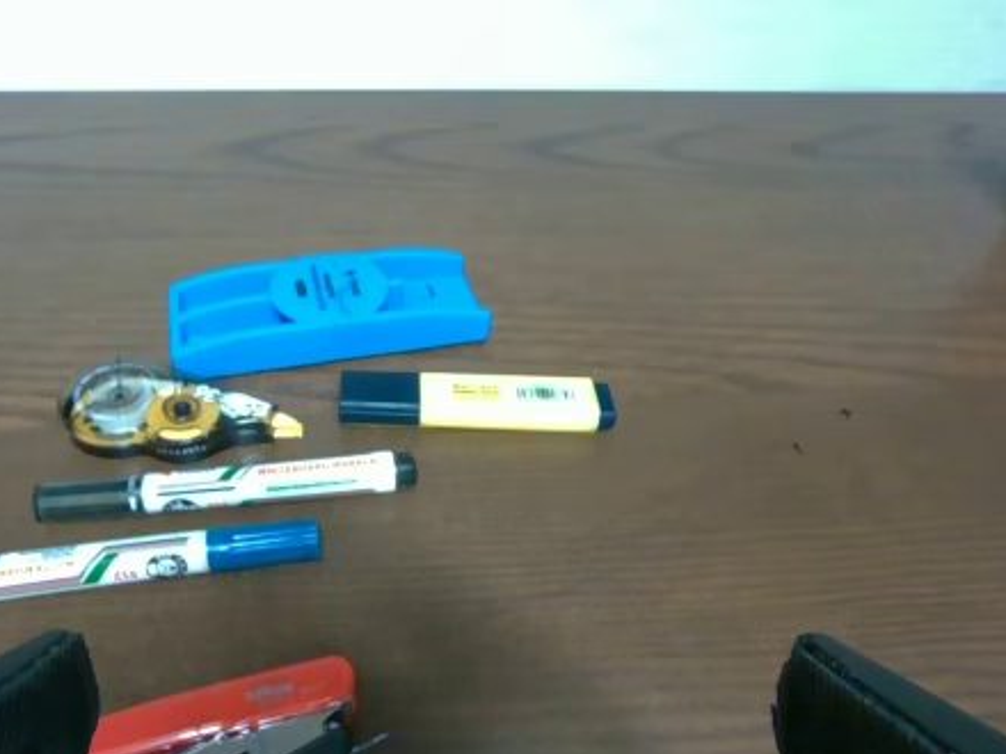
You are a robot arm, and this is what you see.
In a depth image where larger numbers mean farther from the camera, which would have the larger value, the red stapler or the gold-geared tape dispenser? the gold-geared tape dispenser
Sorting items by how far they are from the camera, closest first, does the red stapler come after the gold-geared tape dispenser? no
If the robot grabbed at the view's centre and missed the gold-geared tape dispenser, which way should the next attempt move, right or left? left
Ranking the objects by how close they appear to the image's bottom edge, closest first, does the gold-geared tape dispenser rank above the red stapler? no
